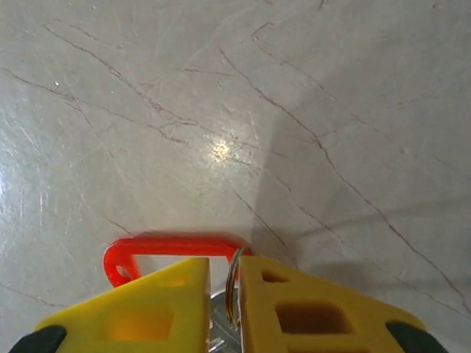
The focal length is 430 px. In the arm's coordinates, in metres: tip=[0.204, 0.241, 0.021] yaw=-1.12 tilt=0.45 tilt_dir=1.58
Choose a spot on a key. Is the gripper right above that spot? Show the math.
Key: pixel (219, 336)
Spot straight below the gripper: (243, 252)
Gap right in the image: about -0.006 m
Gap up in the image: about -0.027 m
Image right, in the arm's axes = (cos(yaw), sin(yaw)) = (cos(-1.12), sin(-1.12)) = (0.436, -0.900)
Image up, in the arm's axes = (-sin(yaw), cos(yaw)) = (0.900, 0.436)
Move = gap right * image right + gap up * image up = -0.006 * (0.436, -0.900) + (-0.027) * (0.900, 0.436) = (-0.027, -0.006) m
Target = tip + move = (0.204, 0.241) + (-0.027, -0.006) = (0.177, 0.235) m
Distance to move = sqrt((-0.027)^2 + (-0.006)^2) = 0.028 m
Lined up (within 0.02 m)? 0.028 >= 0.02, so no
